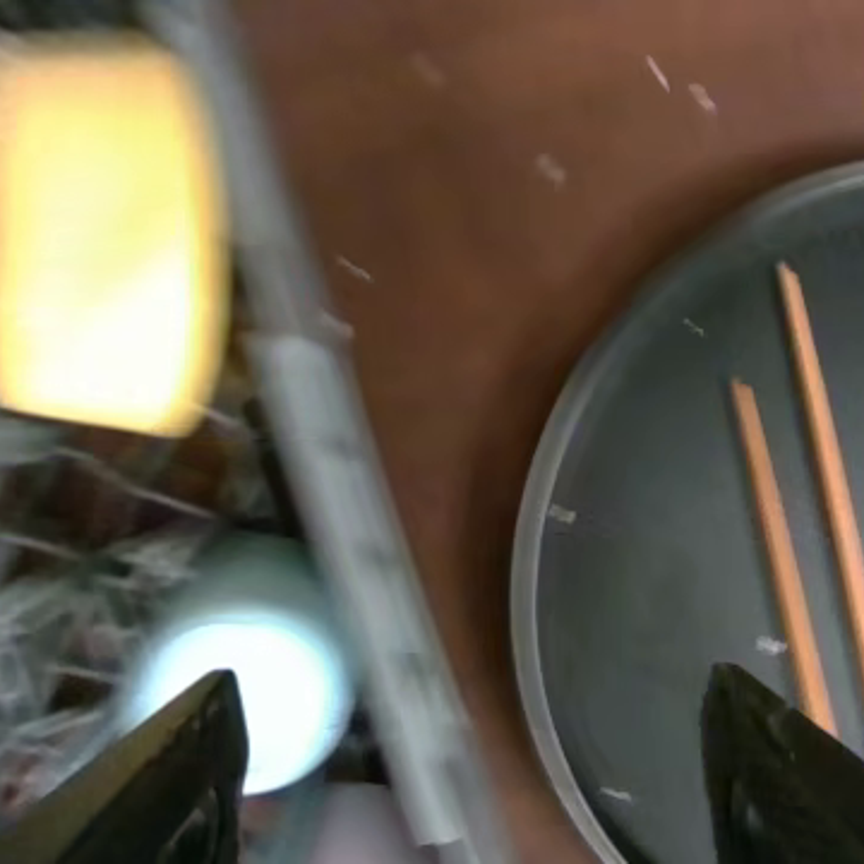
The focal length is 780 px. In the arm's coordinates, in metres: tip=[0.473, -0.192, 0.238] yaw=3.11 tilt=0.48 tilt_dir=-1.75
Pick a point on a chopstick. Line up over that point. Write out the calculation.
Chopstick: at (817, 399)
Spot straight below the gripper: (432, 522)
Gap right in the image ≈ 0.171 m
Gap up in the image ≈ 0.056 m
Image right, in the arm's axes = (cos(yaw), sin(yaw)) = (cos(3.11), sin(3.11)) = (-1.000, 0.032)
Image up, in the arm's axes = (-sin(yaw), cos(yaw)) = (-0.032, -1.000)
Move = gap right × image right + gap up × image up = 0.171 × (-1.000, 0.032) + 0.056 × (-0.032, -1.000) = (-0.173, -0.051) m
New position = tip + move = (0.473, -0.192) + (-0.173, -0.051) = (0.300, -0.243) m
Length of the move = √((-0.173)² + (-0.051)²) = 0.180 m
Lined up before the move (within 0.02 m)? 0.180 ≥ 0.02, so no
